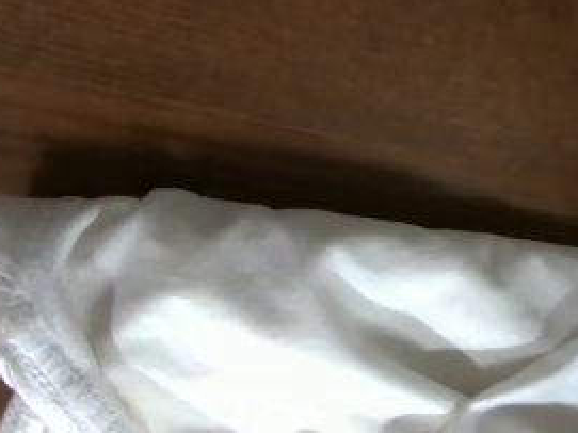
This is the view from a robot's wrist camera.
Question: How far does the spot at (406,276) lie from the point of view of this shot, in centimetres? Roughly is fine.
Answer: 19 centimetres

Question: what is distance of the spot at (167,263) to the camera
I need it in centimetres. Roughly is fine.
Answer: 17 centimetres

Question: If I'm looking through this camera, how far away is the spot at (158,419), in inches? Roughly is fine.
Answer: 8 inches

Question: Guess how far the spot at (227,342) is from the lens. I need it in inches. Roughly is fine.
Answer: 7 inches

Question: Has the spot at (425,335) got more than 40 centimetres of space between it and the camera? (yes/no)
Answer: no

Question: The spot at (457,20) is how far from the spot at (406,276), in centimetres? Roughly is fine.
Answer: 7 centimetres

